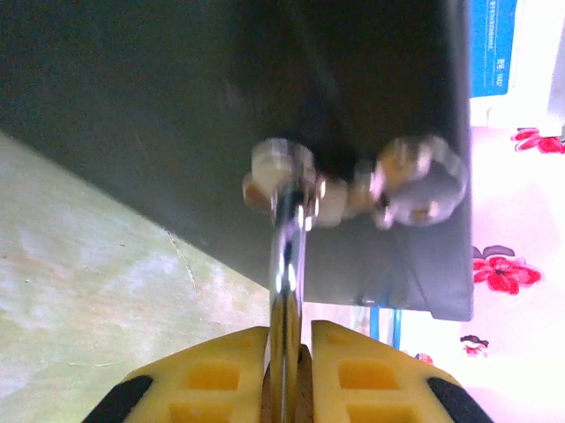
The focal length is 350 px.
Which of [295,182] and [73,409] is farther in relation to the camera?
[73,409]

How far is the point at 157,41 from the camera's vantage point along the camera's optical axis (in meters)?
0.056

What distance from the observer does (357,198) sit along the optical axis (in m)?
0.076

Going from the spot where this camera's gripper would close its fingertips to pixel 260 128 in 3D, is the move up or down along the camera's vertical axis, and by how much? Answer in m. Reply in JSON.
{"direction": "up", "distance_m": 0.046}

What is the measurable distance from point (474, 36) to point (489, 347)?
52.4 cm

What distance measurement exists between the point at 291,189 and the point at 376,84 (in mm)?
27

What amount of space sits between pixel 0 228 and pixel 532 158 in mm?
791

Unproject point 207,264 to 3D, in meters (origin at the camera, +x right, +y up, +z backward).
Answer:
(-0.031, -0.022, -0.141)

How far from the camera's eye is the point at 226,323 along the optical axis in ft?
0.500

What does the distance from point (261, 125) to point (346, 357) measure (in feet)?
0.164

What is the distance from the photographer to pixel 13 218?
8.2 cm

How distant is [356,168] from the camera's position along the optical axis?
0.074 metres

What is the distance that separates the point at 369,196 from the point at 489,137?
0.756 meters

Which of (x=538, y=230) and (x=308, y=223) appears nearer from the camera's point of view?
(x=308, y=223)

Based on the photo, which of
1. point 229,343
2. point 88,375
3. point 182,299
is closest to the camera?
point 229,343

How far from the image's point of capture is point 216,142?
7.6 cm

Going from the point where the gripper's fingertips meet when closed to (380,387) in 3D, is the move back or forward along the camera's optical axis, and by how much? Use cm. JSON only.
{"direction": "back", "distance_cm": 2.6}

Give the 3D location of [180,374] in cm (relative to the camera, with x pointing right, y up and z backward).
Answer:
(-2.0, -3.2, -6.7)

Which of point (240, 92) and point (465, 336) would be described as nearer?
point (240, 92)

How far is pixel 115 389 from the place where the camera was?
0.197 feet

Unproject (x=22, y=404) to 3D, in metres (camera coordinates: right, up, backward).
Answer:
(-0.063, -0.047, -0.084)

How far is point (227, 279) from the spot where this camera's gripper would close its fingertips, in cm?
6.3

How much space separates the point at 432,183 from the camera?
0.222 ft

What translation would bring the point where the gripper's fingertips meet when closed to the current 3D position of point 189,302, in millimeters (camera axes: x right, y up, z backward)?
(-37, -5, -38)

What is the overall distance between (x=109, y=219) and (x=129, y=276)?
1.9 centimetres

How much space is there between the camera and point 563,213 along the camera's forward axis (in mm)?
598

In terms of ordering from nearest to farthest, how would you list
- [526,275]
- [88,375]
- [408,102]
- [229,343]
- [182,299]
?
[408,102]
[229,343]
[88,375]
[182,299]
[526,275]
